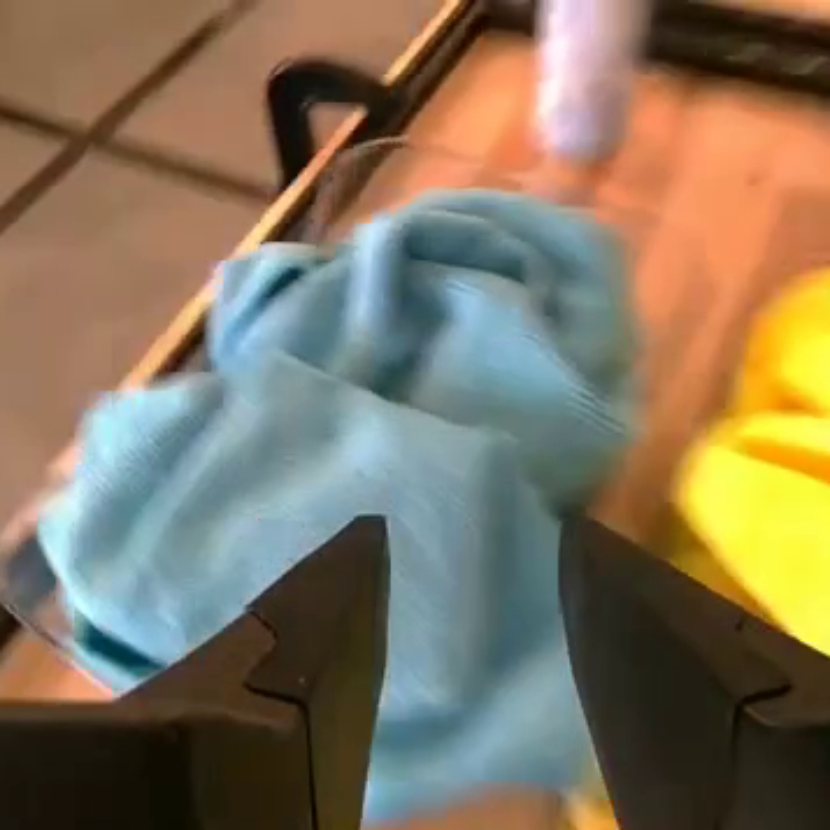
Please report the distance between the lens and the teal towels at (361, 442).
Roughly 21.6 cm.
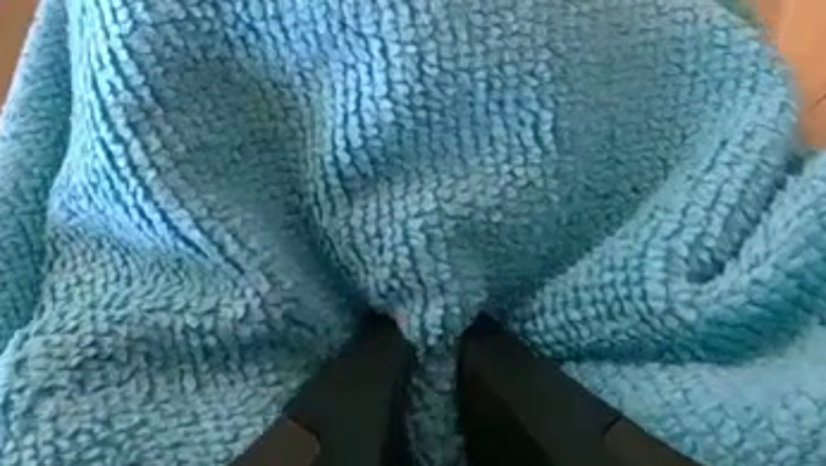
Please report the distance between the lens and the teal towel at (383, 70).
Roughly 9.5 cm.
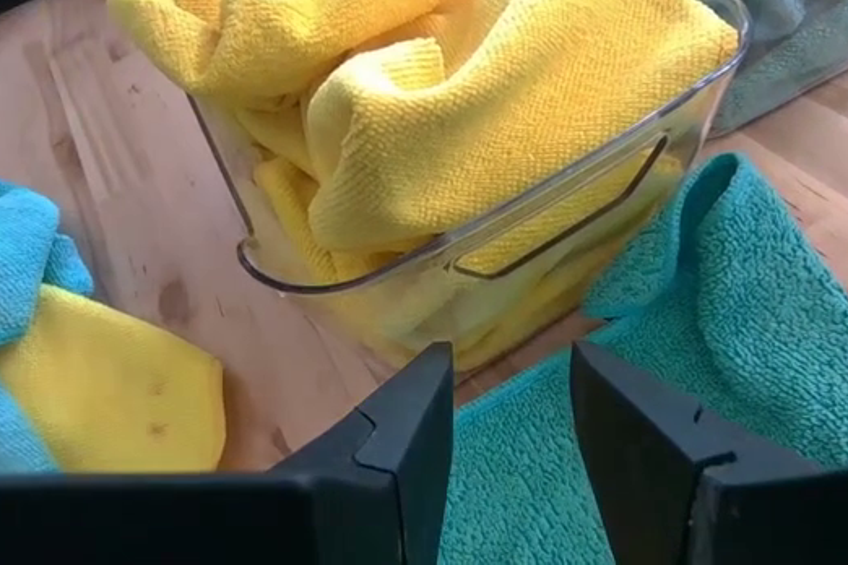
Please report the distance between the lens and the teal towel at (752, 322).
Roughly 18.8 cm.
